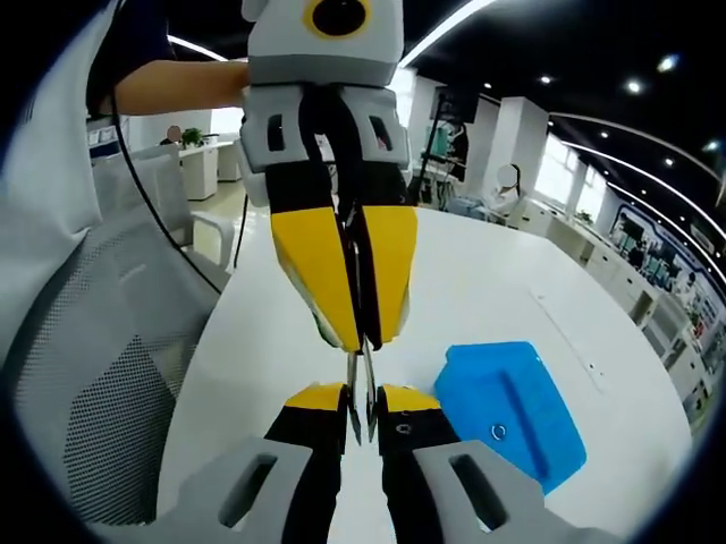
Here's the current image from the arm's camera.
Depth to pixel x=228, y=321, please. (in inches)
The depth is 10.0 in.
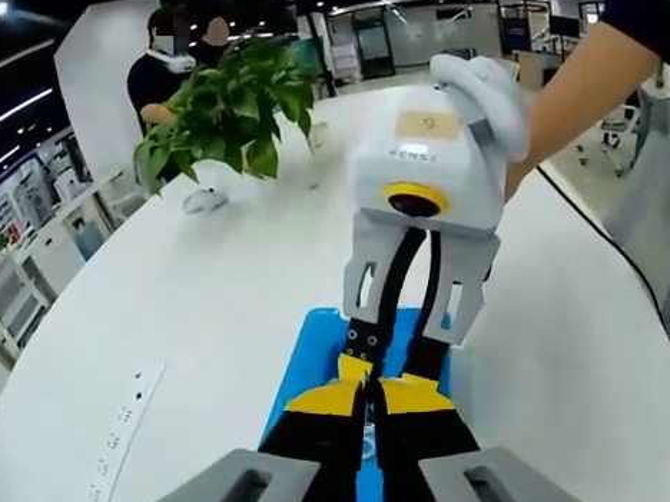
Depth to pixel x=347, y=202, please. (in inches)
The depth is 20.6 in.
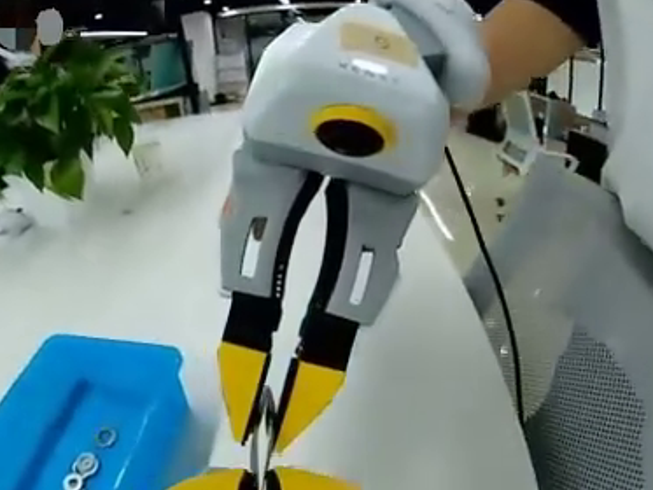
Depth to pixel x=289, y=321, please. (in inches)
The depth is 13.1 in.
